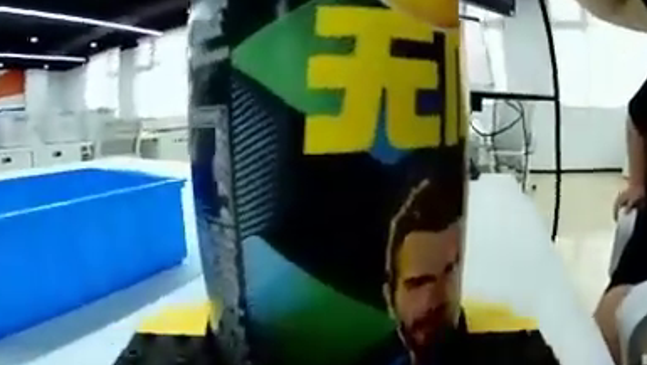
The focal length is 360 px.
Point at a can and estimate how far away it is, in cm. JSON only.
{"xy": [330, 111], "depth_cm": 5.6}
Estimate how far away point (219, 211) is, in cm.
6.2
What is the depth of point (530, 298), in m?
0.194
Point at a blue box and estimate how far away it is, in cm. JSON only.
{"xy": [83, 249], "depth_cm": 18.7}
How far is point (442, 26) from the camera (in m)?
0.062
